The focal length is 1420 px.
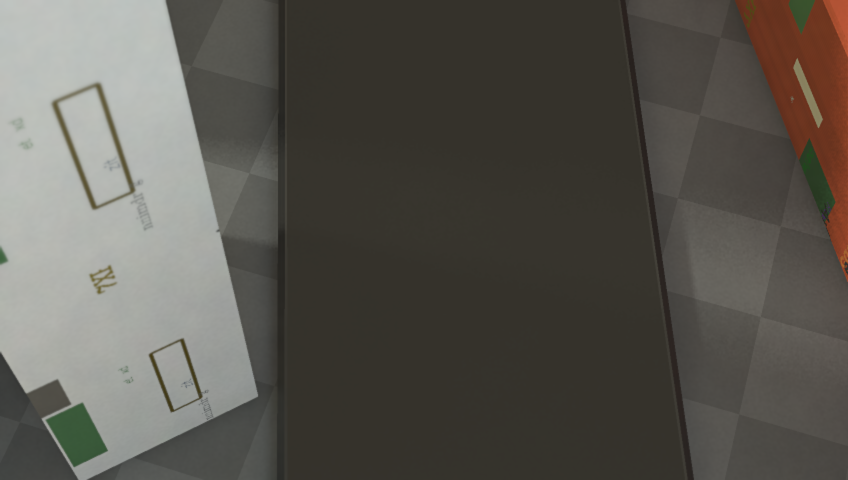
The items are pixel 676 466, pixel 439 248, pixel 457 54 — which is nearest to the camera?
pixel 676 466

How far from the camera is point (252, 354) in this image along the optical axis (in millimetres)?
278

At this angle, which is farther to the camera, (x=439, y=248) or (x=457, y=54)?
(x=457, y=54)

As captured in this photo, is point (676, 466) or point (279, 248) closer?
point (676, 466)

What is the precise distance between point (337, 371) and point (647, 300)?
0.062 metres

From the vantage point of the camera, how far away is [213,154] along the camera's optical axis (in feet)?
0.985

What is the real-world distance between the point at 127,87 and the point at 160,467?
11.1 centimetres

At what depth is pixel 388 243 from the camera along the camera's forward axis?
0.923 feet

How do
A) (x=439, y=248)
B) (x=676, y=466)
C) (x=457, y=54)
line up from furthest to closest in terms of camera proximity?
(x=457, y=54) > (x=439, y=248) > (x=676, y=466)

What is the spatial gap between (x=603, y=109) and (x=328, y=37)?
6.1cm

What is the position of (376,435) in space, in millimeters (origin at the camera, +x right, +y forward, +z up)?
(-9, 262, -36)

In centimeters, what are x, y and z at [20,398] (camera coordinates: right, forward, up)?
(-7.8, 27.3, -3.1)

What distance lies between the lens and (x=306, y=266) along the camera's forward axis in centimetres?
27.9

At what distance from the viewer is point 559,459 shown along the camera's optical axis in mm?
260

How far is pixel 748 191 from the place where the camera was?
11.72 inches

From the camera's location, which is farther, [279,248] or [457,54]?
[457,54]

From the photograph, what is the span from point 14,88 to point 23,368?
2.65 inches

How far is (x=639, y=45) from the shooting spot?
1.035 feet

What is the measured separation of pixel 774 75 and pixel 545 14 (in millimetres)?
51

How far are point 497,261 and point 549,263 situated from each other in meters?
0.010

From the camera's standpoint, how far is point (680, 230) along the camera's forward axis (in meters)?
0.293

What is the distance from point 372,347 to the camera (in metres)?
0.270

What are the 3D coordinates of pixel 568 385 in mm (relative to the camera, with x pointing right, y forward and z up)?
(27, 267, -27)
